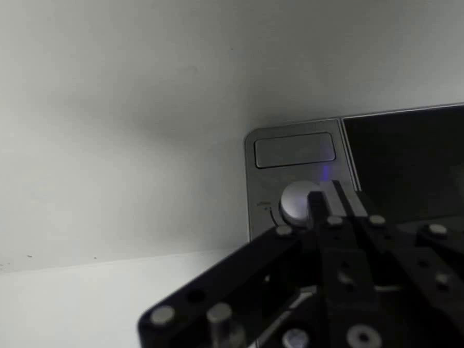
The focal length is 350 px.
* **object length the wide rectangular button at [294, 150]:** 2.3 inches.
* **the round knob at [295, 200] or the wide rectangular button at [294, 150] in front:** The round knob.
* **spatial distance the wide rectangular button at [294, 150] to the round knob at [295, 200]:** 1.9 inches.
